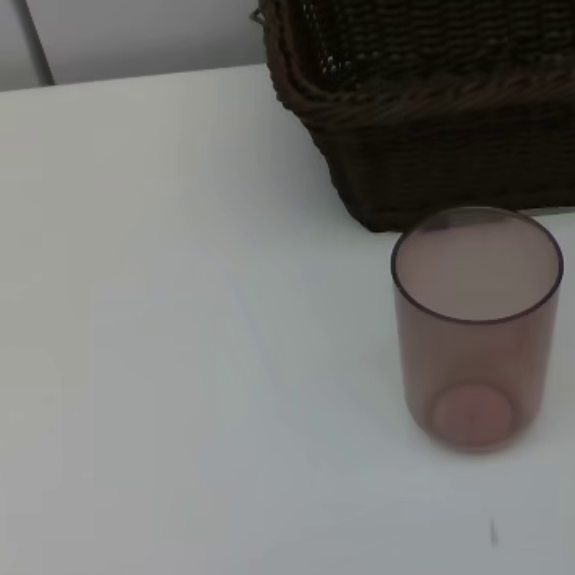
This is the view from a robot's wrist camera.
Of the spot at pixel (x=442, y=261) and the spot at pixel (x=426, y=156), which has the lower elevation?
spot at pixel (x=426, y=156)
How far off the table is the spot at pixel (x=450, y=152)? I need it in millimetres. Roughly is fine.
62
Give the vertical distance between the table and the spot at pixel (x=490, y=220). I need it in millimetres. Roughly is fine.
98
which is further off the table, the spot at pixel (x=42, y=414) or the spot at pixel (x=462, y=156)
spot at pixel (x=462, y=156)
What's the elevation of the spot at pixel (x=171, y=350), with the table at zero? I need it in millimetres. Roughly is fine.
0
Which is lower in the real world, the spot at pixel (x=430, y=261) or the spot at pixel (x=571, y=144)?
spot at pixel (x=571, y=144)
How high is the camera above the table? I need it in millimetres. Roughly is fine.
379
